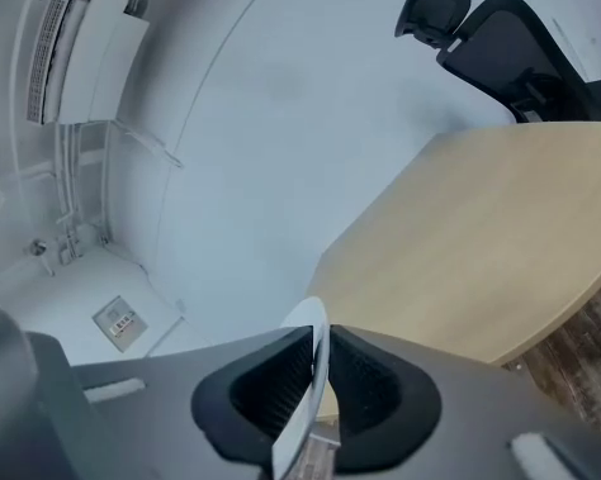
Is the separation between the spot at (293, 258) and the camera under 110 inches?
Yes
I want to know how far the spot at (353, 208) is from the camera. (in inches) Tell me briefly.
41.5 inches or so.
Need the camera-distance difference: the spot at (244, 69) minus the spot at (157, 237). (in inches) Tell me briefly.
Something like -34.0 inches.
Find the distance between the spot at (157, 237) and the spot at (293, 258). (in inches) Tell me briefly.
They're about 58.4 inches apart.
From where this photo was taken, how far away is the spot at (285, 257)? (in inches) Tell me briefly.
About 52.4 inches from the camera.
